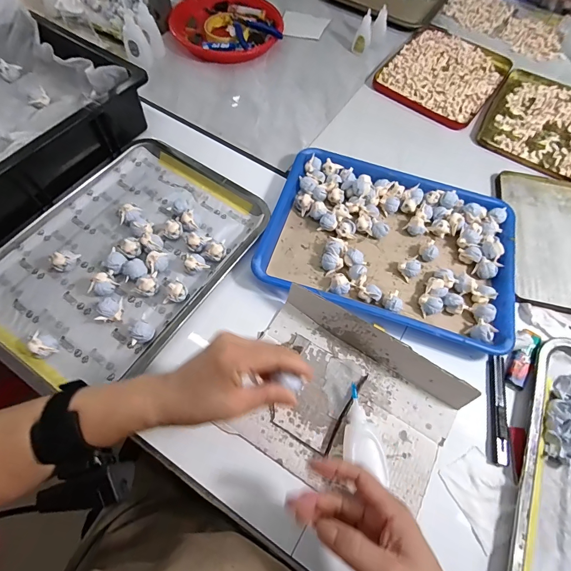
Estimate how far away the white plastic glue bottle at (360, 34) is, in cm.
65.7
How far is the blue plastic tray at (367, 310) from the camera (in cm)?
46.8
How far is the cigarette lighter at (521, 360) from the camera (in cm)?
41.7
